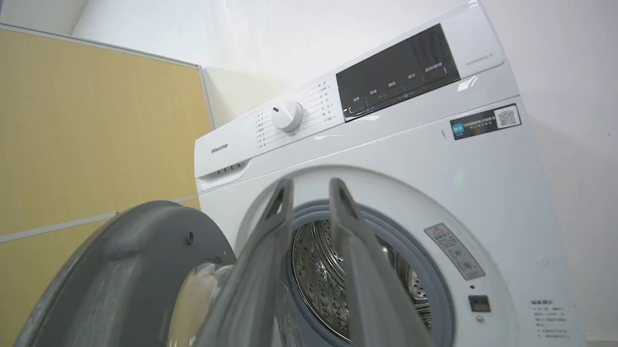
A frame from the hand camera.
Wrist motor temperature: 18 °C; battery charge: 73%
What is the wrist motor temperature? The wrist motor temperature is 18 °C.
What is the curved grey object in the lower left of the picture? It is the open door of the front-loading machine.
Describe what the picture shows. A gripper's two grey fingers point towards a white front-loading washing machine with its door open, with a white wall behind it and a yellowish panelled surface to the left.
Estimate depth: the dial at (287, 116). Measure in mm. around 389 mm
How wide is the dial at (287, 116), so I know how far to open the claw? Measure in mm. around 53 mm
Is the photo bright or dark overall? The photo is bright overall.
